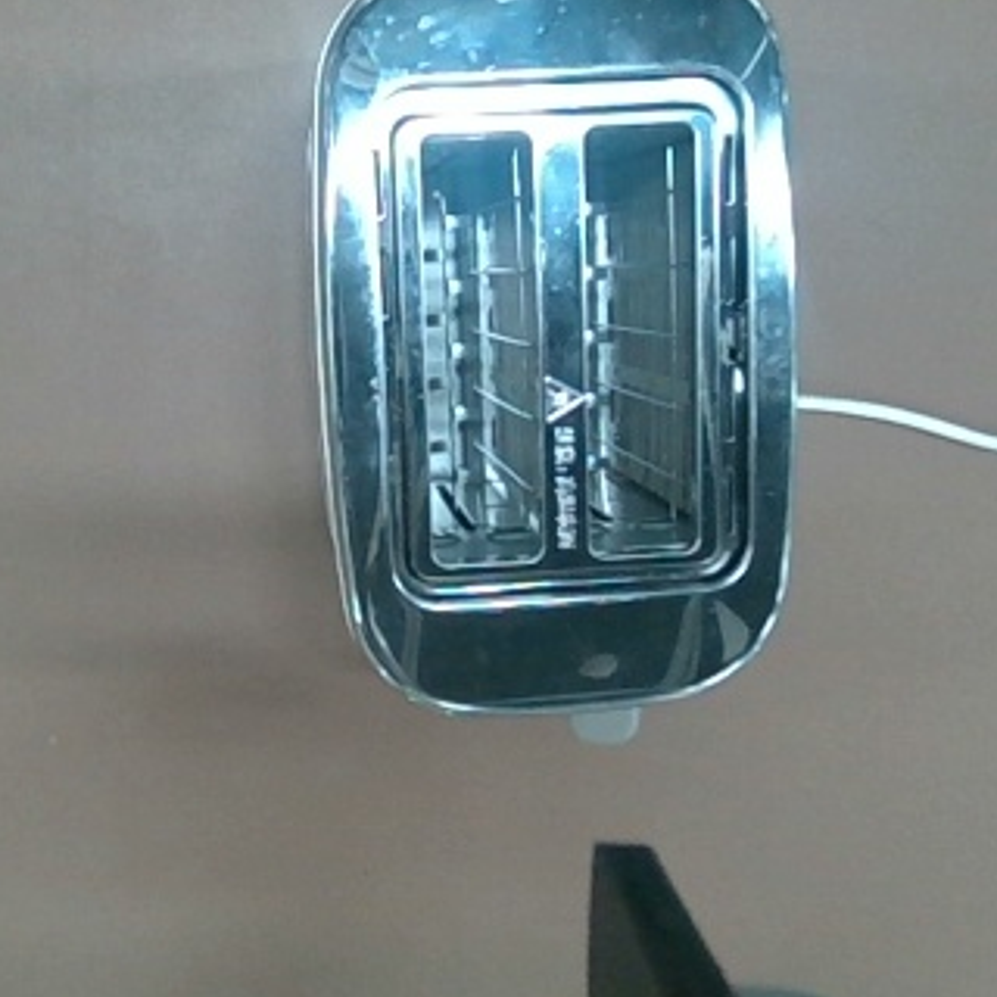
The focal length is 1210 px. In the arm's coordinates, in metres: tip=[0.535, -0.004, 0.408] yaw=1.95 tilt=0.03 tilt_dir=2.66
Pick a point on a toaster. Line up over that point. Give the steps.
Toaster: pixel (553, 412)
Going straight down, the gripper lands at: (278, 471)
Error right in the image ~ 0.092 m
Error up in the image ~ 0.041 m
Image right, in the arm's axes = (cos(yaw), sin(yaw)) = (cos(1.95), sin(1.95)) = (-0.370, 0.929)
Image up, in the arm's axes = (-sin(yaw), cos(yaw)) = (-0.929, -0.370)
Move = error right * image right + error up * image up = 0.092 * (-0.370, 0.929) + 0.041 * (-0.929, -0.370) = (-0.072, 0.070) m
New position = tip + move = (0.535, -0.004) + (-0.072, 0.070) = (0.463, 0.066) m
Distance to move = sqrt((-0.072)**2 + 0.070**2) = 0.100 m
Already lined up (within 0.02 m)? 0.100 >= 0.02, so no
